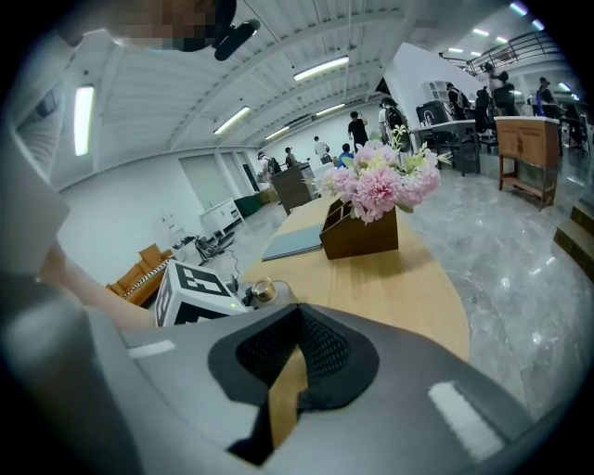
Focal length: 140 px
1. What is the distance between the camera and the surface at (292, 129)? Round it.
Around 183 in.
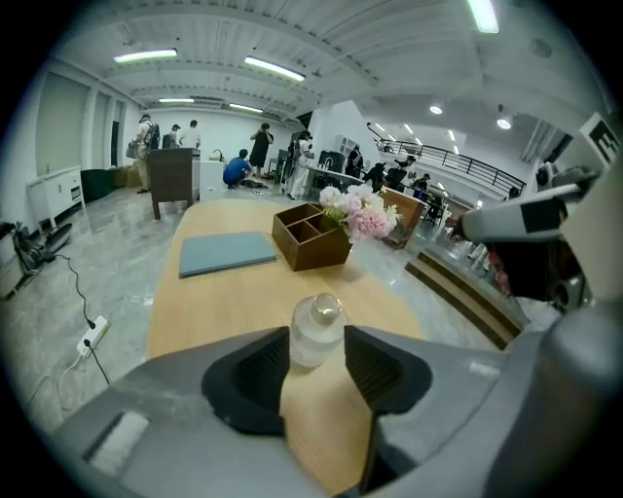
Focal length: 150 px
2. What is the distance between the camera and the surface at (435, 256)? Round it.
Around 64 in.
